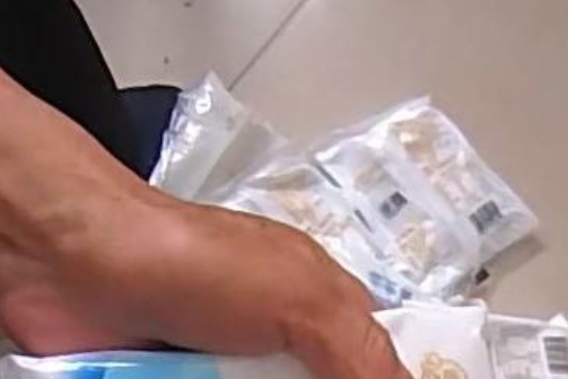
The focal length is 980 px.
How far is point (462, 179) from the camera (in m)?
0.787
